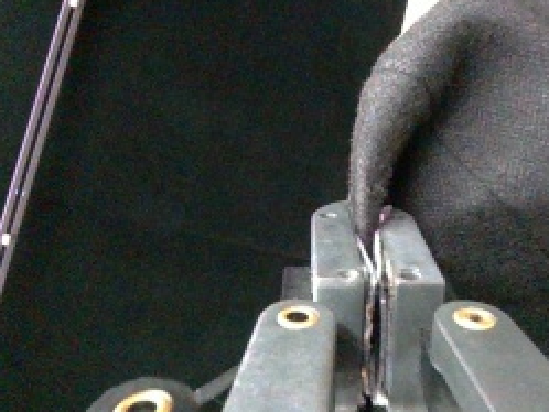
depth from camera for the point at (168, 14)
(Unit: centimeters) Roughly 110.2 centimetres.
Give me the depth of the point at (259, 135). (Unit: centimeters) Roughly 122.9 centimetres.
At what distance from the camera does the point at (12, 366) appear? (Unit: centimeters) Roughly 113.1 centimetres.
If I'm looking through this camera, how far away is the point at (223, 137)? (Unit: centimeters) Roughly 119.8 centimetres.
